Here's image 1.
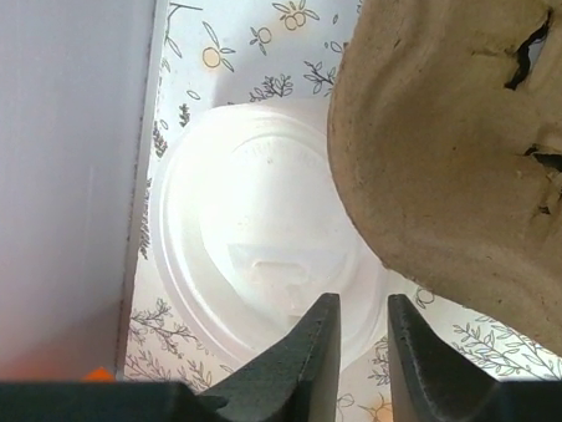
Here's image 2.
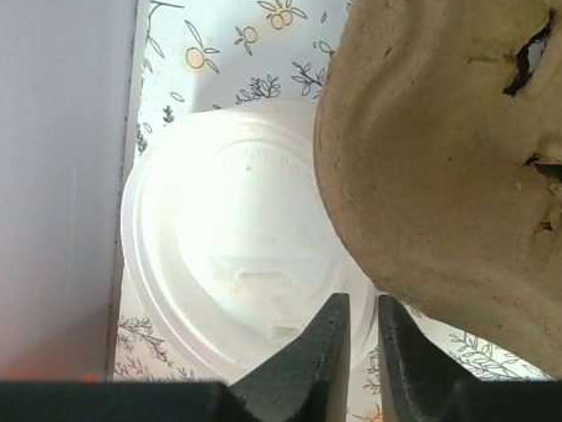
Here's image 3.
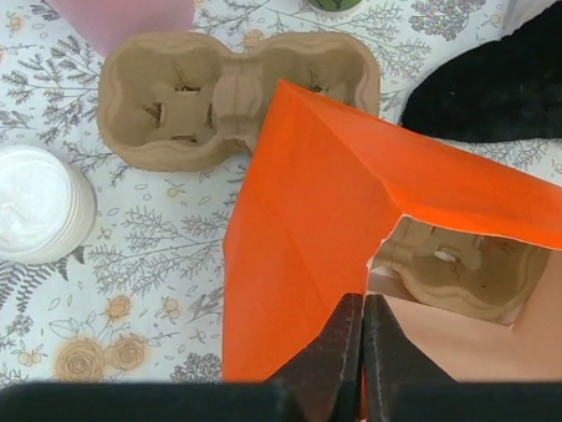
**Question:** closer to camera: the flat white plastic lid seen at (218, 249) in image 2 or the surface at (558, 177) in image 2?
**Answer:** The surface at (558, 177) in image 2

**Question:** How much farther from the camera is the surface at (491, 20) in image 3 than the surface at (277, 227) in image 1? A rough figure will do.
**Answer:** 30 centimetres

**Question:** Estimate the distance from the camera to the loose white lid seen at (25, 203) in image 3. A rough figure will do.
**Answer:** 46 centimetres

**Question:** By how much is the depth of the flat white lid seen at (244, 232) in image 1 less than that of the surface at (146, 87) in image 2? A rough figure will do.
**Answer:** 5 centimetres

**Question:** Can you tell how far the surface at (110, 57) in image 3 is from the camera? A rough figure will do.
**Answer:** 44 centimetres

